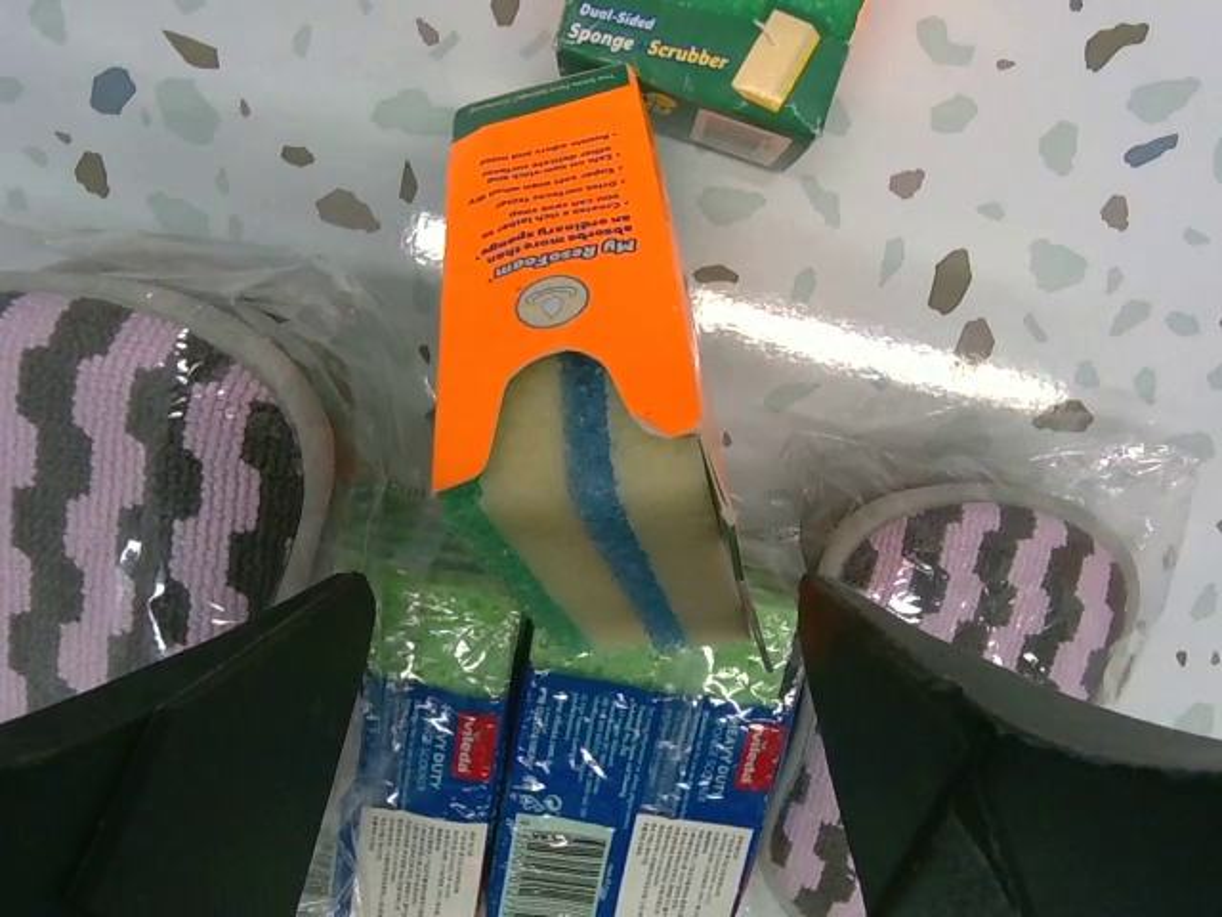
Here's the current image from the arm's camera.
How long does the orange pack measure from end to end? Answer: 12.9 cm
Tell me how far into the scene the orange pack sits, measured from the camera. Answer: 13.4 cm
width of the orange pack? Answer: 4.5 cm
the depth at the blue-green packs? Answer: 21.0 cm
